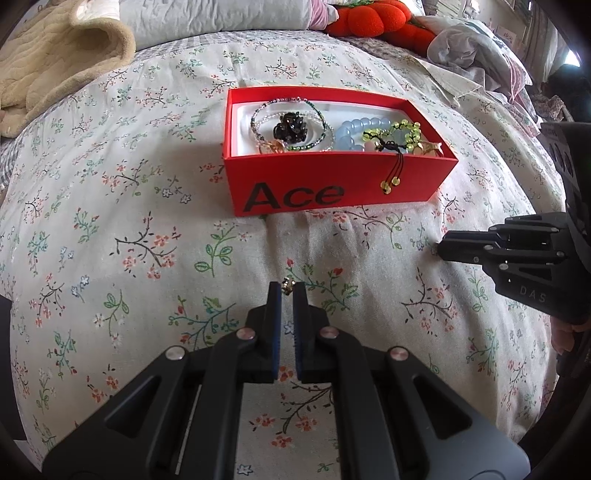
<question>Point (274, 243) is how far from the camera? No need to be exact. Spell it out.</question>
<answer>sixteen centimetres</answer>
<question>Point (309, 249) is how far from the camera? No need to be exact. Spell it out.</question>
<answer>fifteen centimetres</answer>
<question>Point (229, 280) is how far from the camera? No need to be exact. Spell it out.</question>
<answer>fourteen centimetres</answer>
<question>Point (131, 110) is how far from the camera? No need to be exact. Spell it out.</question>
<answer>twenty-six centimetres</answer>
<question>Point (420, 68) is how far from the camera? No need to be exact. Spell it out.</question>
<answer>thirty-six centimetres</answer>
